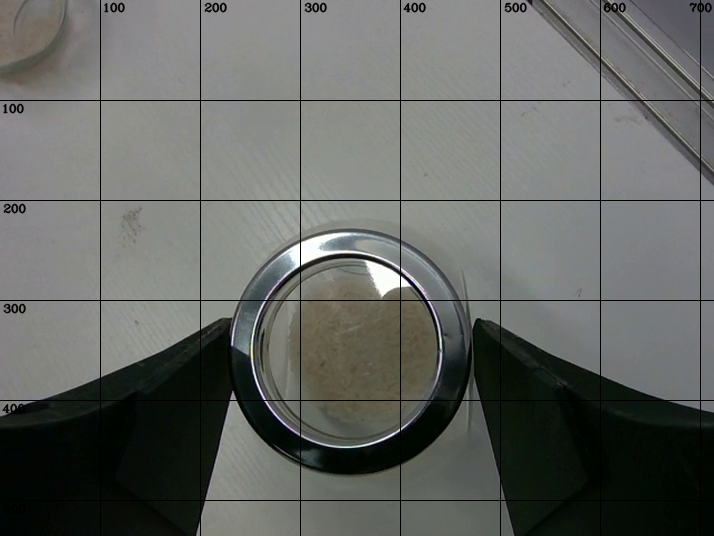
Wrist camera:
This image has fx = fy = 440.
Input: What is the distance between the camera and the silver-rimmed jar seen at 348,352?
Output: 22.2cm
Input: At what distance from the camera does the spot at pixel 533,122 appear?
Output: 23.9cm
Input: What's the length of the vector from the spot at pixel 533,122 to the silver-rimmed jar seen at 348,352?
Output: 16.0cm
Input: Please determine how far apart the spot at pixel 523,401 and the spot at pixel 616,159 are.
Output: 18.7cm
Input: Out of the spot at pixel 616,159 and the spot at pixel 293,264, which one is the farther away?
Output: The spot at pixel 616,159
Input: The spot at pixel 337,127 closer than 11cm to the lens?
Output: No
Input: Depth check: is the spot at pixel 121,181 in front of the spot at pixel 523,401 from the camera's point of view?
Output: No
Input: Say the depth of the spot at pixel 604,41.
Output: 25.4cm
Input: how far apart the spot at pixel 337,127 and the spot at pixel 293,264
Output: 14.2cm
